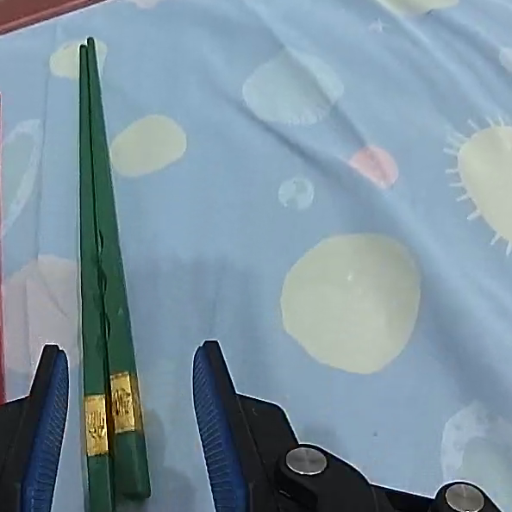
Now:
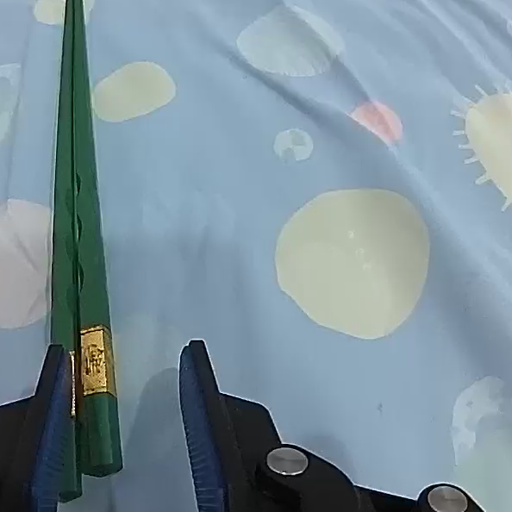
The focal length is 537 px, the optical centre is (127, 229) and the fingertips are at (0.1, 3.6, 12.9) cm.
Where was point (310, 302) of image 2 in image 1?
[313, 343]
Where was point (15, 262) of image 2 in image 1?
[48, 314]
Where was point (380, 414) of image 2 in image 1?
[376, 439]
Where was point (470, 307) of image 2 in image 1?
[458, 340]
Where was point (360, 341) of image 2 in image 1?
[358, 376]
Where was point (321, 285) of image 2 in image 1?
[322, 326]
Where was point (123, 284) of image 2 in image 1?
[146, 333]
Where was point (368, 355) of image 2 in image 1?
[365, 388]
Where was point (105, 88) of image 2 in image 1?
[121, 142]
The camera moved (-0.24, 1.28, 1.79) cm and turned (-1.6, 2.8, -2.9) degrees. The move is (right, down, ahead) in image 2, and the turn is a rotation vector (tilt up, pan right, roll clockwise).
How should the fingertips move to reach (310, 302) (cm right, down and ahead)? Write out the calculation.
Match in image 1: (313, 343)
Lens distortion: too large to triangulate
Depth by eye: about 13.7 cm
Right of the camera: about 4.9 cm
Down from the camera: about 2.0 cm
From the fingertips = (right, down, depth) - fingertips = (4.9, 2.0, 13.7) - (0.1, 3.6, 12.9) = (4.8, -1.6, 0.8) cm
Between the fingers? maybe
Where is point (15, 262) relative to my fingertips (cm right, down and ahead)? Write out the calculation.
Match in image 1: (48, 314)
Lens distortion: small
With the camera's turn undone = (48, 314) rotated by (1.6, -2.8, 2.9) degrees = (17, 295)
Disparity in y = 295 - 262 = 33 px
Pixels from centre = 295 - 229 = 66 px
Depth = (focal length * move down - pixels from centre * move ahead) / disparity = (537 * 1.28 - 66 * 1.79) / 33 = (687.36 - 118.14) / 33 = 569.22 / 33 = 17.2 cm
Right of the camera = (x - centre x) * depth / focal length = (15 - 127) * 17.2 / 537 = -3.6 cm
Down from the camera = (y - centre y) * depth / focal length = (262 - 229) * 17.2 / 537 = 1.1 cm
From the fingertips = (right, down, depth) - fingertips = (-3.6, 1.1, 17.2) - (0.1, 3.6, 12.9) = (-3.7, -2.5, 4.3) cm
Between the fingers? no
